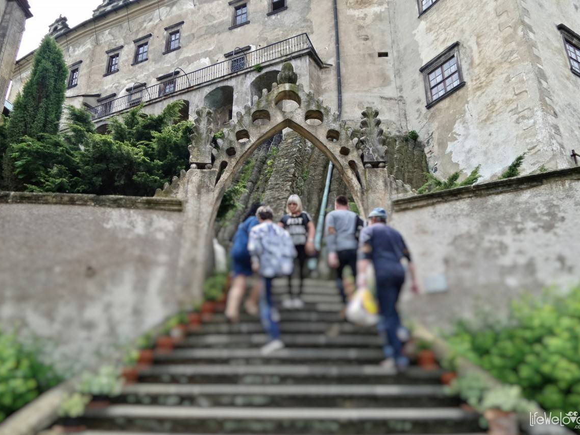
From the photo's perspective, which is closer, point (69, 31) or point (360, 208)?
point (360, 208)

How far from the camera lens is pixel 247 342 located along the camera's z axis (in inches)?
179

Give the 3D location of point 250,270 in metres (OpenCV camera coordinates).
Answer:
(-0.42, 0.56, 4.86)

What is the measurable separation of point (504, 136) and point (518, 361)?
1118cm

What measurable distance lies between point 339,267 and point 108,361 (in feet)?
8.82

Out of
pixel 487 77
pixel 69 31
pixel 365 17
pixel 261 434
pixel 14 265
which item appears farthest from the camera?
pixel 69 31

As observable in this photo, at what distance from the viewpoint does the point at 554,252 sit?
18.3 ft

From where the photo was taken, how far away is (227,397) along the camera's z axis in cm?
415

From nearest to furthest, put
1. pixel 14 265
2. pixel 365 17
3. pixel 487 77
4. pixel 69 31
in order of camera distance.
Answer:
pixel 14 265 → pixel 487 77 → pixel 365 17 → pixel 69 31

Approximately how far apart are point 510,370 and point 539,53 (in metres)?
13.0

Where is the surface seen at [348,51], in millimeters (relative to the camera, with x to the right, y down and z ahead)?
(2748, -7727, 21279)

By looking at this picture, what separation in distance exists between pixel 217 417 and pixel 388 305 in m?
1.89

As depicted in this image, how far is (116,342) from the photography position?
487 centimetres

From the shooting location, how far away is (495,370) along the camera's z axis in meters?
4.49

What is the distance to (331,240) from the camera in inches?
217

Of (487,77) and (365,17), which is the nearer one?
(487,77)

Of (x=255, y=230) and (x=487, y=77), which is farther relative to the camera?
(x=487, y=77)

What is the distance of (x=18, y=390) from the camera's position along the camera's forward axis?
174 inches

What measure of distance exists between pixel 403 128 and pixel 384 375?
16.0 metres

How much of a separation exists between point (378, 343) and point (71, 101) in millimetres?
27862

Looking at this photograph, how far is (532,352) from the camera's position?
449 centimetres

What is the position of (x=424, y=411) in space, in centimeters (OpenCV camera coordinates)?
(116, 168, 396)

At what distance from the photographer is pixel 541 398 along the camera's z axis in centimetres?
423
